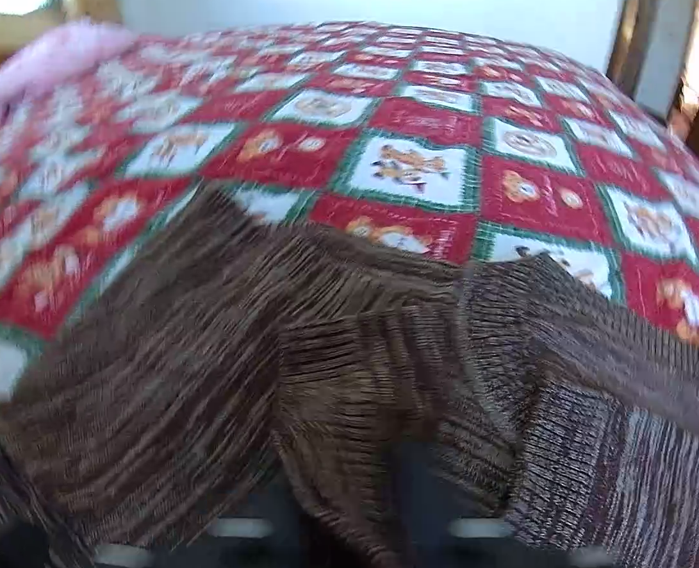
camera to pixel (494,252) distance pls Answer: 20.3 cm
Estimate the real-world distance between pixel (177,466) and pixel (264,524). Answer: 6.7 cm
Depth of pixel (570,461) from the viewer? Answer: 11.2 cm
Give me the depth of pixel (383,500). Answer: 10.5 cm
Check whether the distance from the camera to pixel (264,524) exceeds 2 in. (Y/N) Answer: Y
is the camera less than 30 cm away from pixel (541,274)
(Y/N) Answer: Y
